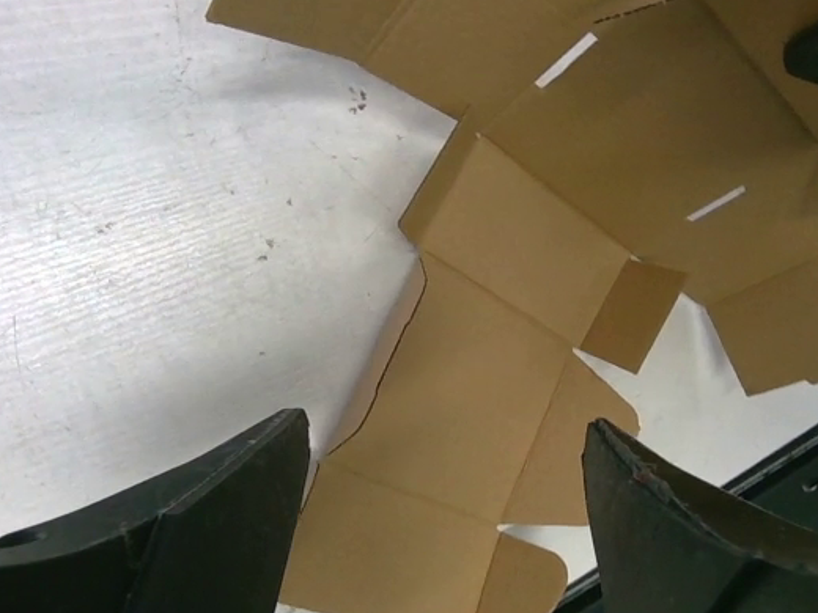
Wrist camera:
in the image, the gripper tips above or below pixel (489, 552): above
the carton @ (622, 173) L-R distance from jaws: right 74 mm
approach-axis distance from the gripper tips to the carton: 161 mm
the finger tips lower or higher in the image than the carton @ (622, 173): lower
